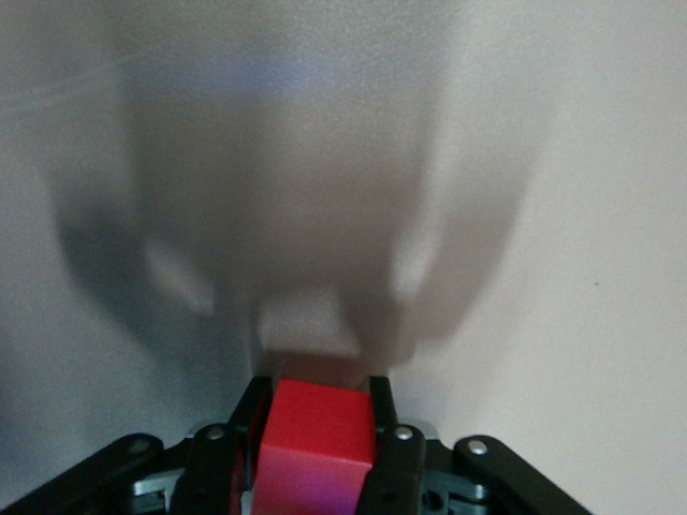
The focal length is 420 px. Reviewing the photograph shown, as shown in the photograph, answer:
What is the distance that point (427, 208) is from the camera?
0.123 m

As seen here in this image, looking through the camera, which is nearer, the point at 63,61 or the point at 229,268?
the point at 63,61

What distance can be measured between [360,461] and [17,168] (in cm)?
12.5

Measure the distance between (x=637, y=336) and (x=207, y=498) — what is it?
5.85 inches

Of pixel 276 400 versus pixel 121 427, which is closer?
pixel 276 400

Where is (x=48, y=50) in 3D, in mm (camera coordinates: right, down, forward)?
(-73, -52, 101)

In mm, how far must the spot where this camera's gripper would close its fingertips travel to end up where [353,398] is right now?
31

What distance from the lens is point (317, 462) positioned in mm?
118

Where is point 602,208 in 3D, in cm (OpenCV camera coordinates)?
(7.8, -1.6, 12.6)

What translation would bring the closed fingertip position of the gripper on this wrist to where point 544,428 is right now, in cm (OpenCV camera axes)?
(9.0, 0.5, 0.3)

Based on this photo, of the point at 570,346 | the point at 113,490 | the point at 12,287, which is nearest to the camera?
the point at 113,490

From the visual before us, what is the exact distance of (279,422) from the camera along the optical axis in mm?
127

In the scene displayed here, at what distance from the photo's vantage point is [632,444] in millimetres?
172

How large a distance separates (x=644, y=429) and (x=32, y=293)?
23.1cm

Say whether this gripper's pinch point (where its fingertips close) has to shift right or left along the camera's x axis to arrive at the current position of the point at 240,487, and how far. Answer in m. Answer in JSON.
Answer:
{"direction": "left", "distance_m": 0.018}

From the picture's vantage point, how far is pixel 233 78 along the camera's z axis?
0.105 meters

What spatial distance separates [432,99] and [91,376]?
0.145 m

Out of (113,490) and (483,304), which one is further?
(483,304)

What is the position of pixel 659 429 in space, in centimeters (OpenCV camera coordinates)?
(12.7, 6.8, 16.8)

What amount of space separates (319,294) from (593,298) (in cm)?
9.3

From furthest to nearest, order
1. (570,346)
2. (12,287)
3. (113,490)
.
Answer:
(570,346)
(12,287)
(113,490)

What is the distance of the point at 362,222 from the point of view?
0.123m

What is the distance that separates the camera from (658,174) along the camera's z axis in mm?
122

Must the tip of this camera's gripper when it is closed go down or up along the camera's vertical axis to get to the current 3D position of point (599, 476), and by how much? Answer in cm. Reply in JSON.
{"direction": "down", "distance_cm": 3.2}

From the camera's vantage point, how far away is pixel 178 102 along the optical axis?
10.7cm

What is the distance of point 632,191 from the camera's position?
12.4cm

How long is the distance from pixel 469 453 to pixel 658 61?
0.113m
